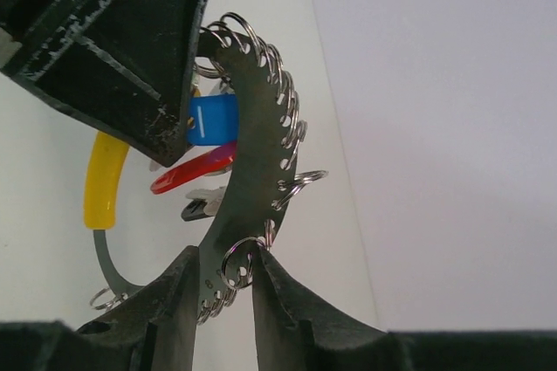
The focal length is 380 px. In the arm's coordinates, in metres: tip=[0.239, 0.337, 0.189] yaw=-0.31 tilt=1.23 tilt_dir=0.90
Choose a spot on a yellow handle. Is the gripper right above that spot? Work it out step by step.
Yellow handle: pixel (109, 147)
Where the gripper would land: (48, 265)
Offset right in the image ≈ -0.035 m (as if seen from straight overhead; perspective puts the point's pixel right of the landing spot)
Offset up in the image ≈ 0.043 m
Image right, in the arm's axes = (cos(yaw), sin(yaw)) = (cos(-0.31), sin(-0.31)) = (0.952, -0.305)
Image up, in the arm's axes = (-sin(yaw), cos(yaw)) = (0.305, 0.952)
Move = offset right × image right + offset up × image up = -0.035 × (0.952, -0.305) + 0.043 × (0.305, 0.952) = (-0.020, 0.052) m
Goal = tip + move = (0.239, 0.337) + (-0.020, 0.052) = (0.219, 0.389) m
Distance to move = √((-0.020)² + 0.052²) = 0.056 m
Lined up (within 0.02 m)? 0.056 ≥ 0.02, so no
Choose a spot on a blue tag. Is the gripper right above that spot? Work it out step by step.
Blue tag: pixel (214, 109)
Where the gripper would land: (48, 265)
Offset right in the image ≈ -0.006 m (as if seen from straight overhead; perspective puts the point's pixel right of the landing spot)
Offset up in the image ≈ 0.059 m
Image right, in the arm's axes = (cos(yaw), sin(yaw)) = (cos(-0.31), sin(-0.31)) = (0.952, -0.305)
Image up, in the arm's axes = (-sin(yaw), cos(yaw)) = (0.305, 0.952)
Move = offset right × image right + offset up × image up = -0.006 × (0.952, -0.305) + 0.059 × (0.305, 0.952) = (0.012, 0.058) m
Goal = tip + move = (0.239, 0.337) + (0.012, 0.058) = (0.251, 0.395) m
Distance to move = √(0.012² + 0.058²) = 0.059 m
Lined up (within 0.02 m)? 0.059 ≥ 0.02, so no
